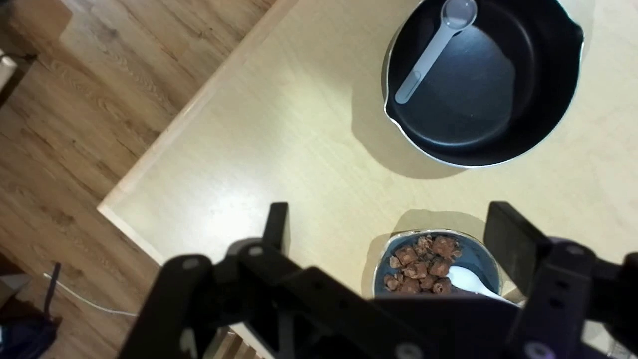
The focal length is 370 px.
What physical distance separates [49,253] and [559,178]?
72.96 inches

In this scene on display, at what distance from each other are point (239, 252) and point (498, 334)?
0.244ft

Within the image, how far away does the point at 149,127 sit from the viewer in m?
1.360

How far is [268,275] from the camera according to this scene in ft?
0.337

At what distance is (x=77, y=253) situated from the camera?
1547 mm

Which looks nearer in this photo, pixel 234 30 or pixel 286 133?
pixel 286 133

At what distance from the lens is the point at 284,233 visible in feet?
0.433

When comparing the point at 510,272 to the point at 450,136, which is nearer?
the point at 510,272

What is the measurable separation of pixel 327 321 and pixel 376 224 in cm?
47.4

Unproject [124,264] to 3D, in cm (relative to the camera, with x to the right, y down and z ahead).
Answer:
(-83.0, 35.1, 154.0)

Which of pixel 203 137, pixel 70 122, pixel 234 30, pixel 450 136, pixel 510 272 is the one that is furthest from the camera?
pixel 70 122

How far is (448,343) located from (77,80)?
1.610 meters

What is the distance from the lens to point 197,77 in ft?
4.248

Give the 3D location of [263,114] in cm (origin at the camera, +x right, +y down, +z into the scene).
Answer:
(-8.2, -9.4, 51.6)

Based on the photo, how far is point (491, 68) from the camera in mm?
469

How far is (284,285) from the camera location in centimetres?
9.1

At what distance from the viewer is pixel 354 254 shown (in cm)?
56.2

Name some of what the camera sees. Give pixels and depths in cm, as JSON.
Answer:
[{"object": "black pot", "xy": [478, 99], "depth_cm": 48.0}]
